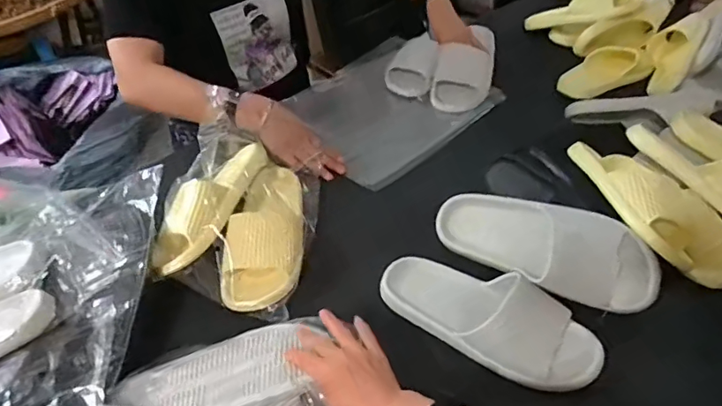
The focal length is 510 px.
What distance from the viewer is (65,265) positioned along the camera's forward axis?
60.0cm

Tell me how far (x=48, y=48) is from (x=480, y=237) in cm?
251.2

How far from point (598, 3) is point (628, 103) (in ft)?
1.325

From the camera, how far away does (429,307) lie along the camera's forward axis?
683mm

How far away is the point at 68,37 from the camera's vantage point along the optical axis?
8.075 ft

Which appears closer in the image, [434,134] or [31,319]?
[31,319]

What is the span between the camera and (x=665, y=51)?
1.155 m

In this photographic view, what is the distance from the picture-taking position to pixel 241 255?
0.724 meters

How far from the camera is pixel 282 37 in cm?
110.5

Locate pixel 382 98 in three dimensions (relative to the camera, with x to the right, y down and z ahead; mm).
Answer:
(46, -224, 1102)

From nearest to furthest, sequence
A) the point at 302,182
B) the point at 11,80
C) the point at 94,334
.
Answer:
the point at 94,334
the point at 302,182
the point at 11,80

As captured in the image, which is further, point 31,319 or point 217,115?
point 217,115

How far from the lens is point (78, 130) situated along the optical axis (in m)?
2.014

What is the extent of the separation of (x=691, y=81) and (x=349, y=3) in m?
0.780

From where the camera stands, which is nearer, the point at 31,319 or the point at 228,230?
the point at 31,319

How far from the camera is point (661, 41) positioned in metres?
1.157

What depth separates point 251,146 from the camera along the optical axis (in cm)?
81.0

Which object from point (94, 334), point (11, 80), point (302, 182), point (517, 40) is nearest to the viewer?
point (94, 334)

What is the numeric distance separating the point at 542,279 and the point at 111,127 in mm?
1889

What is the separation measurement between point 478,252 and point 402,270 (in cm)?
11.2

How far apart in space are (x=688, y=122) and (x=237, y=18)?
2.772 feet

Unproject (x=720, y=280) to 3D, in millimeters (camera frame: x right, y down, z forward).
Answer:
(491, 105, 702)

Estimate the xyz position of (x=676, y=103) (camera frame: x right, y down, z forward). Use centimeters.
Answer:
(52.3, -16.5, 85.3)
